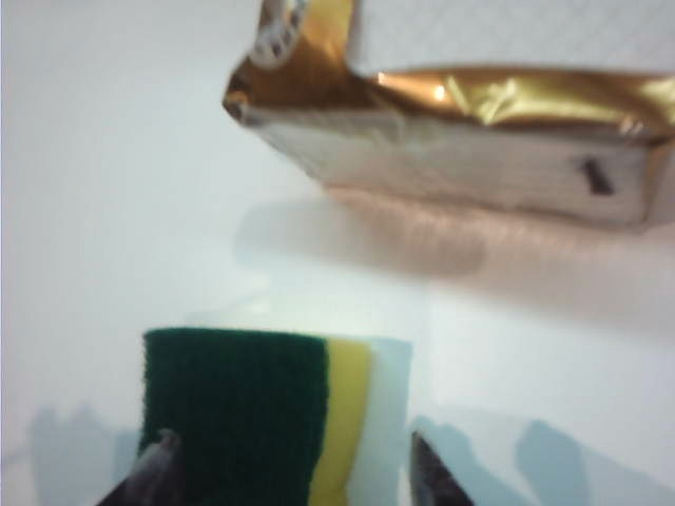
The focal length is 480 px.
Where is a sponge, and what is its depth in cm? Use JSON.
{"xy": [266, 406], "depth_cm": 13.1}
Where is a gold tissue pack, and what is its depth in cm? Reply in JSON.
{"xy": [567, 141], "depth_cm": 8.3}
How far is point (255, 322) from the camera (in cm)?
17.5
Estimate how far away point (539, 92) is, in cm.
8.1
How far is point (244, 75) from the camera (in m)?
0.12
